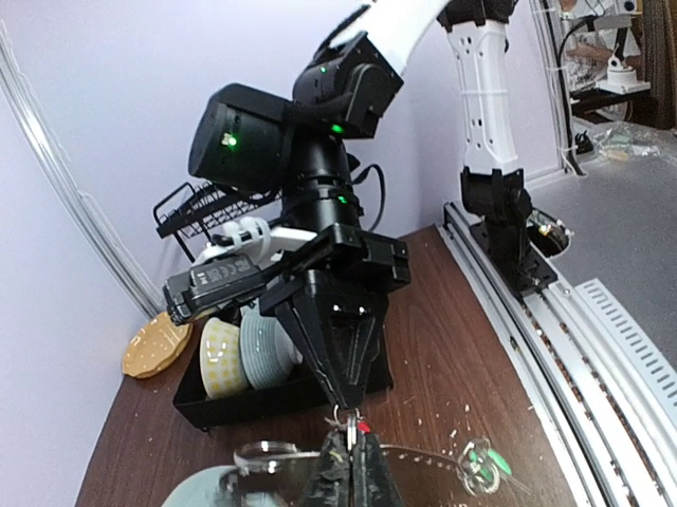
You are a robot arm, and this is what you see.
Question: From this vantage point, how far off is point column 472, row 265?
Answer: ~53.6 cm

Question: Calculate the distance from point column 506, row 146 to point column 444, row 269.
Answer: ~22.2 cm

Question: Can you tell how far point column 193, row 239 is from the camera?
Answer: ~67.8 cm

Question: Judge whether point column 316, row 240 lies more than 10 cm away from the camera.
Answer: yes

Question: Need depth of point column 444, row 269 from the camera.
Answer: ~54.9 cm

